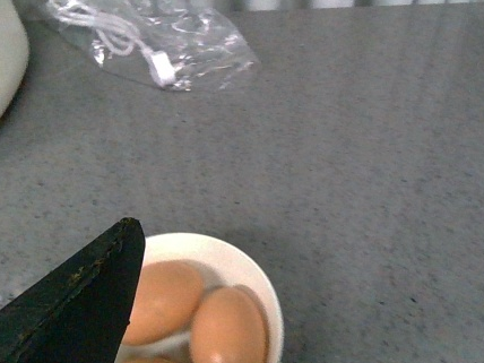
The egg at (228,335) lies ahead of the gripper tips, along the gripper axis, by 0.072 meters.
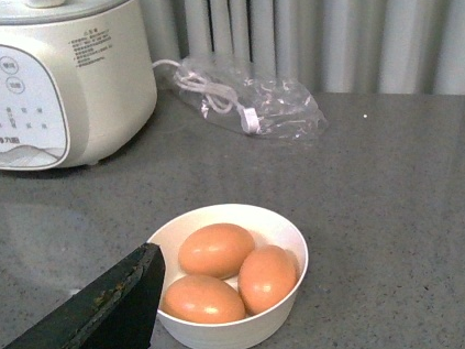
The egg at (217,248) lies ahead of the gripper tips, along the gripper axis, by 0.172 meters.
